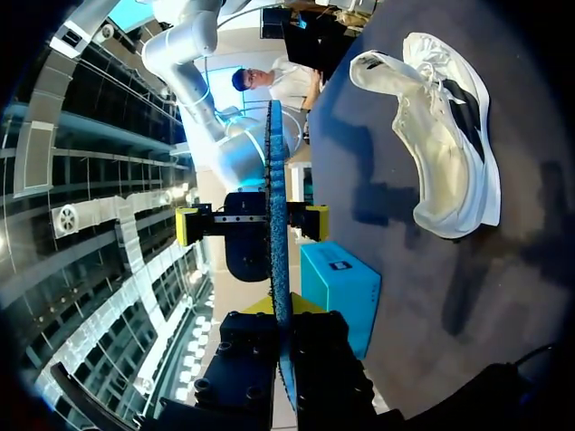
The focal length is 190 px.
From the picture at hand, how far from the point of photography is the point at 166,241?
500.3cm

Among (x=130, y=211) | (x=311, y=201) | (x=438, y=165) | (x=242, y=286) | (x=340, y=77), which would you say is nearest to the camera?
(x=438, y=165)

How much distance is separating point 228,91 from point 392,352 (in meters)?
2.05

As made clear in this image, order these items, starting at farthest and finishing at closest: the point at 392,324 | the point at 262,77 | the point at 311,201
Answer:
the point at 311,201
the point at 262,77
the point at 392,324

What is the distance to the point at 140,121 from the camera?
350.7 cm

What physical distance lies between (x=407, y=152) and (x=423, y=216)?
21.1 centimetres

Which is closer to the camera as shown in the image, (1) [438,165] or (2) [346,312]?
(1) [438,165]

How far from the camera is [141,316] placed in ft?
10.47

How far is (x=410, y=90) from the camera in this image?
15.3cm

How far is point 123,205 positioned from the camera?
3.24m

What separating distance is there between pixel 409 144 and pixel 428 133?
0.05 meters

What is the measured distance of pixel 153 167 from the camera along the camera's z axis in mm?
4547

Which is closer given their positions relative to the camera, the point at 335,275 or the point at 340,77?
the point at 335,275

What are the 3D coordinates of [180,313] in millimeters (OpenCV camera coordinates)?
(-3406, 3117, 4829)

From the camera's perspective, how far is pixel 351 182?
0.56 metres

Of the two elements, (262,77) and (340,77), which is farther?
(262,77)

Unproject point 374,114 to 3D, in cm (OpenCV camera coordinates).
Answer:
(20.6, -24.0, 37.5)

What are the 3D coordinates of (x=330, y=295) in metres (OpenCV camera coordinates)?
(0.094, 0.177, 0.390)

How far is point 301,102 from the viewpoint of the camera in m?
1.32

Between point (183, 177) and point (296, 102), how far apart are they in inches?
244.16

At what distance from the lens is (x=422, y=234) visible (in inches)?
10.73

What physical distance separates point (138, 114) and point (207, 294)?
6.28 m

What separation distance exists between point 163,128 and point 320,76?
5592 millimetres
